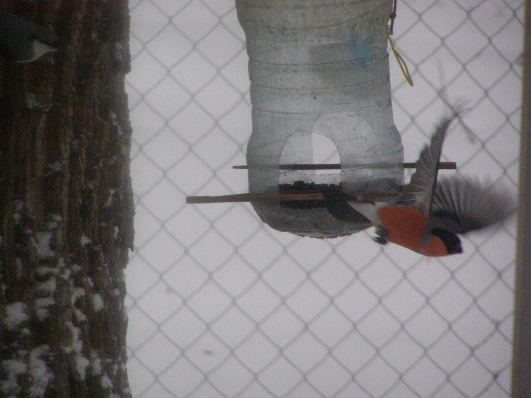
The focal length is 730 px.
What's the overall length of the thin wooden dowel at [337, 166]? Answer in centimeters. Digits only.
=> 23.6
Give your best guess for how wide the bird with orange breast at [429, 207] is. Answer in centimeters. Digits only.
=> 19.0
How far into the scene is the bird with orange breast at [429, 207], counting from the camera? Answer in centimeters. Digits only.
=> 77.4
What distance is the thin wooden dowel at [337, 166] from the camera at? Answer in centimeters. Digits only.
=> 78.3
